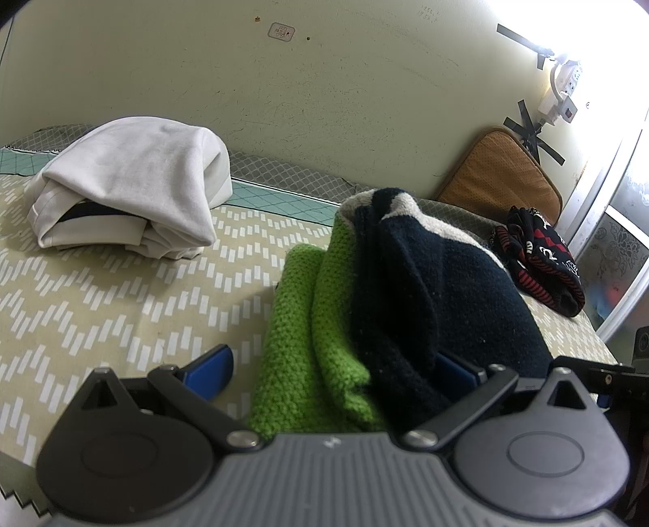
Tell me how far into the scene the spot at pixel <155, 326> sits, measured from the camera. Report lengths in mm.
About 143 mm from the camera.

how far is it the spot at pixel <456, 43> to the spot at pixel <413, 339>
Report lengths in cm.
Straight line: 47.2 cm.

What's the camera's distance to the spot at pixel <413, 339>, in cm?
The spot at pixel <413, 339> sits about 11.5 cm away.

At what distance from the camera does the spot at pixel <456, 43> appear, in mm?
Depth: 335 mm.

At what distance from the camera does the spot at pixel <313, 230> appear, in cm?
About 30.0 cm.

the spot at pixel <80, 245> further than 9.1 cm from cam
yes

